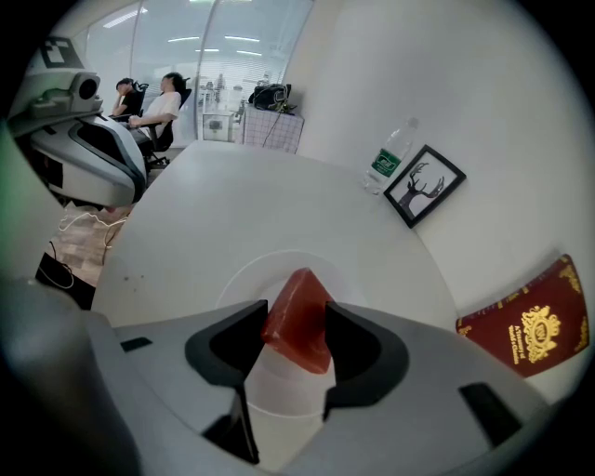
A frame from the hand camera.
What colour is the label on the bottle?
Green and white
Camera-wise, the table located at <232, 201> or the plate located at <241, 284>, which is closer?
the plate
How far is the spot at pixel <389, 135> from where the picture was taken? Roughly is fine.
39 cm
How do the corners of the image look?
Dark and rounded off
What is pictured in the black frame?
It shows a dark deer with antlers on a pale background.
